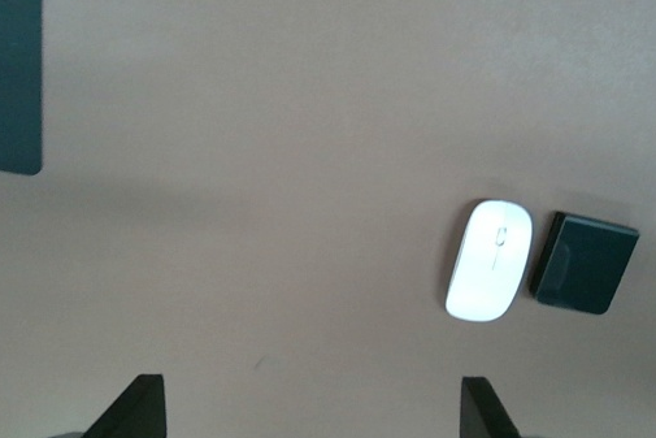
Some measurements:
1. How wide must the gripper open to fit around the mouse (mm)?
about 60 mm
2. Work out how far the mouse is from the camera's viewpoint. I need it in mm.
about 422 mm
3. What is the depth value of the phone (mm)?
about 437 mm
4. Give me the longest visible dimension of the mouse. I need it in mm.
about 112 mm
